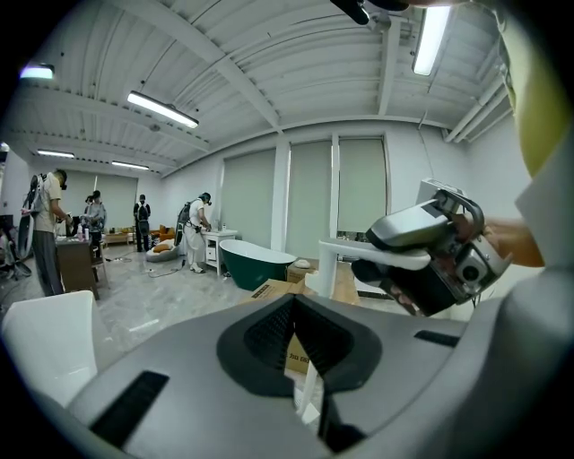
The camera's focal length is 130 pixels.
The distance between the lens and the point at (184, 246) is 120.0 inches.
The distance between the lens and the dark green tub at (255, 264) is 67.4 inches.
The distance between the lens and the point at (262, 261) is 66.6 inches.
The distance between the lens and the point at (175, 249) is 107.8 inches.
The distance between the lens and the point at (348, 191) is 78.3 inches.
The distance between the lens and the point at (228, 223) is 114.7 inches.
